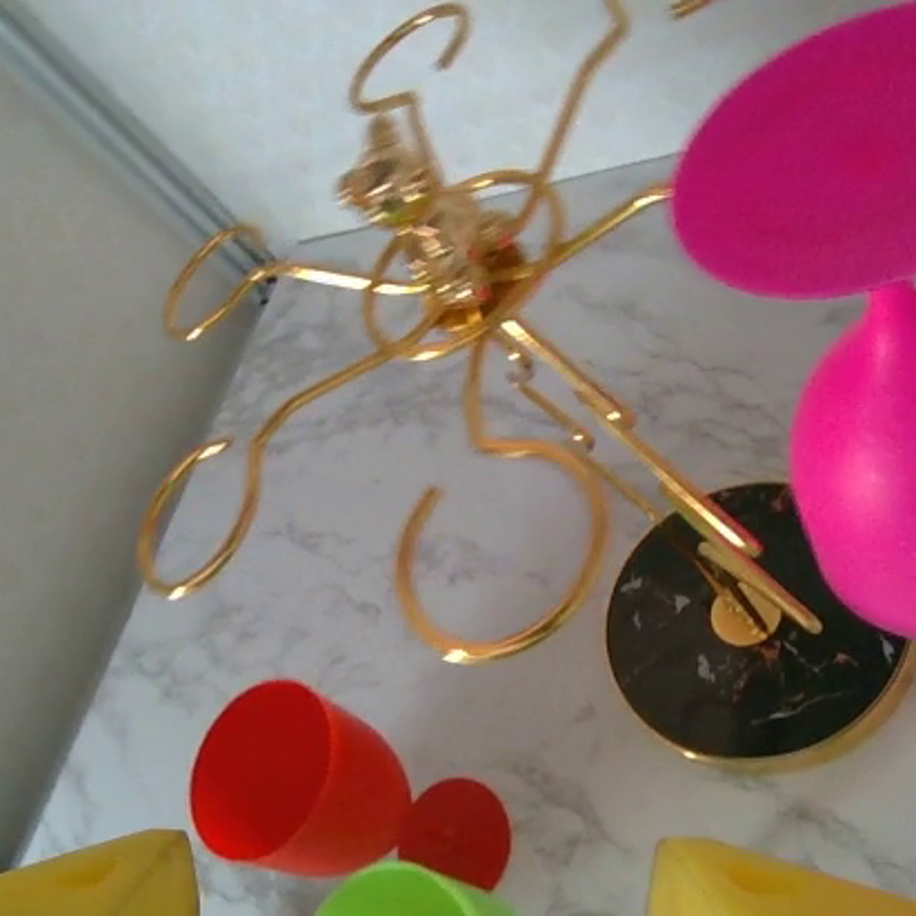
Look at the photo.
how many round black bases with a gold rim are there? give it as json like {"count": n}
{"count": 1}

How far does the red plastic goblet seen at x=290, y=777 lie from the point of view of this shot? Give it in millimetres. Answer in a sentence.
The camera is 424 mm from the red plastic goblet seen at x=290, y=777.

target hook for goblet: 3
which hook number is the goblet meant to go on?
the goblet should go on hook 3.

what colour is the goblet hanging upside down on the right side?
it's bright pink.

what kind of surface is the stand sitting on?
a white and grey marble-patterned surface

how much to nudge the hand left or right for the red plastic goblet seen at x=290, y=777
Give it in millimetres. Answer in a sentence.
It's 65 mm to the left.

